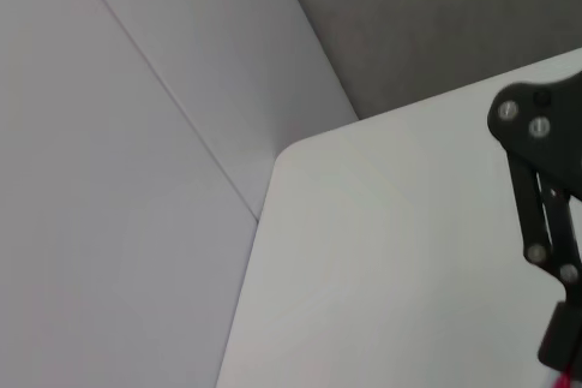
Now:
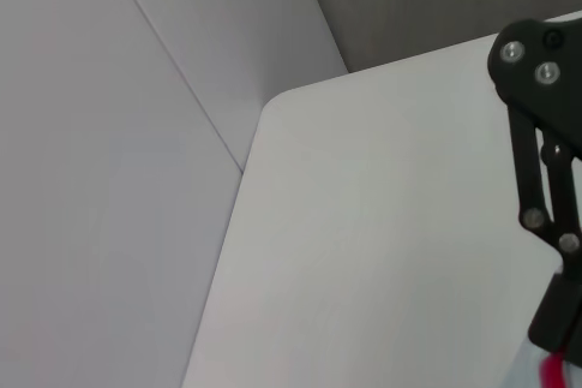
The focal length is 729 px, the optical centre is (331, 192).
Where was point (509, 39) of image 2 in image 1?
[505, 99]
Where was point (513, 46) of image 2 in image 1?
[508, 105]
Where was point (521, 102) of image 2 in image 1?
[518, 153]
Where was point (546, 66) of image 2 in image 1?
[538, 121]
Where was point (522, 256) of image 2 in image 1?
[543, 294]
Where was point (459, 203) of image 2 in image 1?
[479, 247]
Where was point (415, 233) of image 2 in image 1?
[440, 277]
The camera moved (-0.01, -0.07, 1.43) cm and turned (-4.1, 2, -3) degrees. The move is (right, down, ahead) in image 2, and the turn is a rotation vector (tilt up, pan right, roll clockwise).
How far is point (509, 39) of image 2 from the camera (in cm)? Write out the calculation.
Same point in image 1: (505, 99)
Lens distortion: small
With the camera's turn undone = (505, 99) rotated by (4.1, -2, 3) degrees = (486, 55)
Disparity in x = 486 - 509 = -23 px
Pixels from centre = 486 - 331 = 155 px
Depth = (focal length × move right - pixels from centre × move ahead) / disparity = (729 × (-0.01) - 155 × 1.43) / (-23) = (-7.29 - 221.65) / (-23) = -228.94 / (-23) = 10.0 cm
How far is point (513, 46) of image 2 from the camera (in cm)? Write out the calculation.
Same point in image 1: (508, 105)
Lens distortion: small
With the camera's turn undone = (508, 105) rotated by (4.1, -2, 3) degrees = (489, 61)
Disparity in x = 489 - 513 = -24 px
Pixels from centre = 489 - 331 = 158 px
Depth = (focal length × move right - pixels from centre × move ahead) / disparity = (729 × (-0.01) - 158 × 1.43) / (-24) = (-7.29 - 225.94) / (-24) = -233.23 / (-24) = 9.7 cm
